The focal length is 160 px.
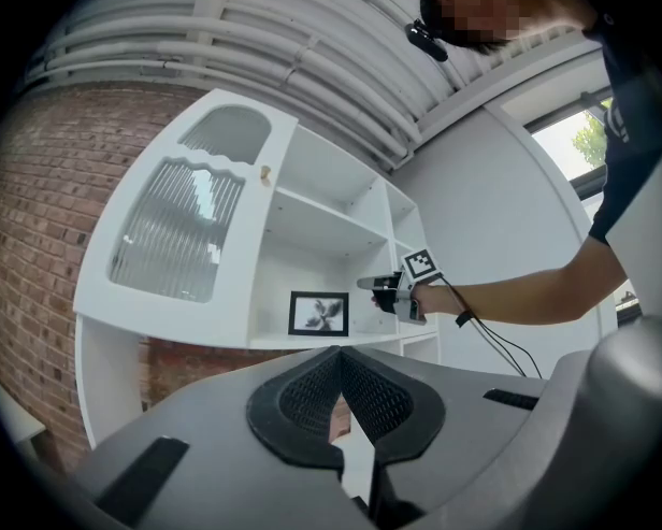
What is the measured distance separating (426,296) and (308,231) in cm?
37.5

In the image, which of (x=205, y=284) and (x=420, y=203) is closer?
(x=205, y=284)

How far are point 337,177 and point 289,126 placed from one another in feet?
1.016

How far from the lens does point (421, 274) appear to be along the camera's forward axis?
0.306 meters

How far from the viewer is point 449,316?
0.818 metres

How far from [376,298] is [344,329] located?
0.375ft

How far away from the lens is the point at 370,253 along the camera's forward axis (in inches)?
23.70

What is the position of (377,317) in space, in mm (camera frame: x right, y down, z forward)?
(154, 175, 510)

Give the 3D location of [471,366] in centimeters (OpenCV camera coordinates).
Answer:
(77.0, 55.9, 63.3)

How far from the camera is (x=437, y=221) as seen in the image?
99.6 centimetres

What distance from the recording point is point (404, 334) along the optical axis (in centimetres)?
44.5

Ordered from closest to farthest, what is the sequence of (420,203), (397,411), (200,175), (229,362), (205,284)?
(397,411), (205,284), (200,175), (229,362), (420,203)

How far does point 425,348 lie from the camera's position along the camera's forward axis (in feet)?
1.956

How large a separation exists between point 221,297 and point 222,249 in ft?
0.249

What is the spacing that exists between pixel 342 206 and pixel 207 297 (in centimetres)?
73.2

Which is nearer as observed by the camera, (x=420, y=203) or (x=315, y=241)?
(x=315, y=241)

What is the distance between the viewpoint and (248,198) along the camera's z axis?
0.284 m

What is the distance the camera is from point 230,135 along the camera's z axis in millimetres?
292

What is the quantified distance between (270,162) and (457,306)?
51.1cm

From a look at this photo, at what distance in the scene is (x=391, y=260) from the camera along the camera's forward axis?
0.517 metres

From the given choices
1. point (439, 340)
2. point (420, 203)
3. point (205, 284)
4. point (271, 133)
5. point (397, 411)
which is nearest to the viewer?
point (397, 411)

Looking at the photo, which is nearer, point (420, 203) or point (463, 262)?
point (463, 262)

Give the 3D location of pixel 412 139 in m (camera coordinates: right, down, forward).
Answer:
(0.592, -0.934, 0.946)
